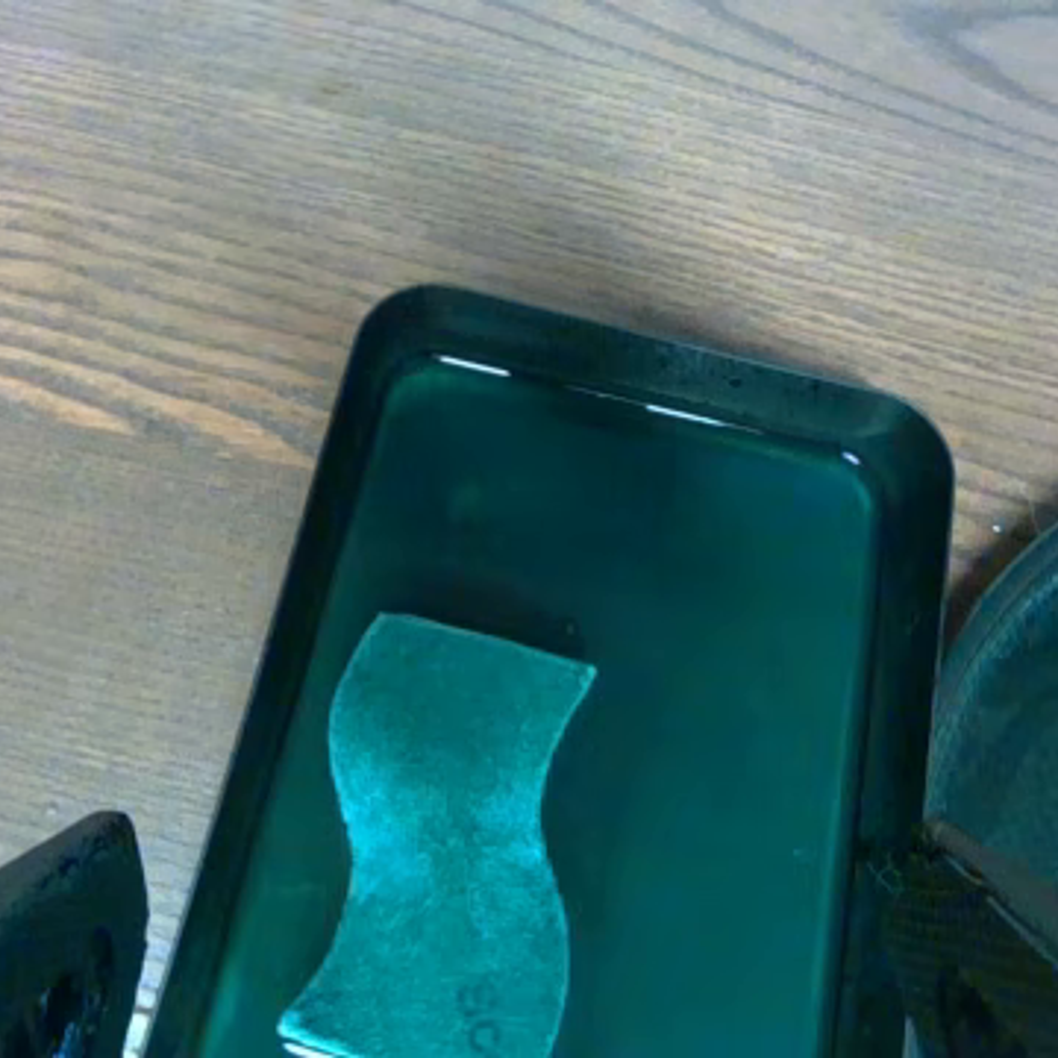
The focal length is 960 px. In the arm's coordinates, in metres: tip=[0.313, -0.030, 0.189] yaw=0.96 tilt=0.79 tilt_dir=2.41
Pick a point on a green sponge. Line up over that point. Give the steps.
Green sponge: at (439, 839)
Spot straight below the gripper: (439, 857)
Gap right in the picture ≈ -0.001 m
Gap up in the picture ≈ 0.004 m
Picture right, in the arm's axes = (cos(yaw), sin(yaw)) = (cos(0.96), sin(0.96)) = (0.574, 0.819)
Picture up, in the arm's axes = (-sin(yaw), cos(yaw)) = (-0.819, 0.574)
Move = gap right × picture right + gap up × picture up = -0.001 × (0.574, 0.819) + 0.004 × (-0.819, 0.574) = (-0.004, 0.001) m
Goal = tip + move = (0.313, -0.030) + (-0.004, 0.001) = (0.309, -0.029) m
Length of the move = √((-0.004)² + 0.001²) = 0.004 m
Lined up before moving (within 0.02 m)? 0.004 < 0.02, so yes
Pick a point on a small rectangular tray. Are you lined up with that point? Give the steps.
Small rectangular tray: at (750, 412)
Spot straight below the gripper: (439, 857)
Gap right in the picture ≈ 0.100 m
Gap up in the picture ≈ 0.143 m
Picture right, in the arm's axes = (cos(yaw), sin(yaw)) = (cos(0.96), sin(0.96)) = (0.574, 0.819)
Picture up, in the arm's axes = (-sin(yaw), cos(yaw)) = (-0.819, 0.574)
Move = gap right × picture right + gap up × picture up = 0.100 × (0.574, 0.819) + 0.143 × (-0.819, 0.574) = (-0.060, 0.164) m
Goal = tip + move = (0.313, -0.030) + (-0.060, 0.164) = (0.253, 0.134) m
Length of the move = √((-0.060)² + 0.164²) = 0.175 m
Lined up (within 0.02 m)? 0.175 ≥ 0.02, so no
